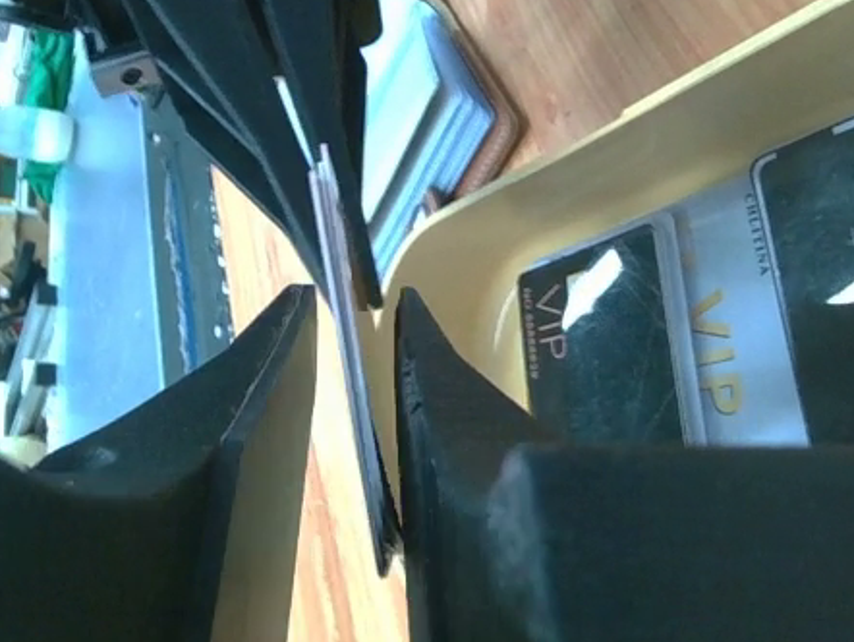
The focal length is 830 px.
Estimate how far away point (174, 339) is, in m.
0.557
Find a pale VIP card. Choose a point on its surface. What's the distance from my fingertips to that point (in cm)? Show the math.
Where the fingertips would meet: at (349, 308), depth: about 14.9 cm
Pale VIP card: at (735, 308), depth: about 17.7 cm
Forward = object depth - fingertip depth = 17.7 - 14.9 = 2.8 cm
Right of the fingertips: about 8.1 cm
Down from the fingertips: about 0.4 cm
Total distance = sqrt(forward^2 + right^2 + down^2) = sqrt(2.8^2 + 8.1^2 + 0.4^2) = 8.6 cm
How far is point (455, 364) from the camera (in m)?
0.106
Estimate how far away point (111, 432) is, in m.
0.085
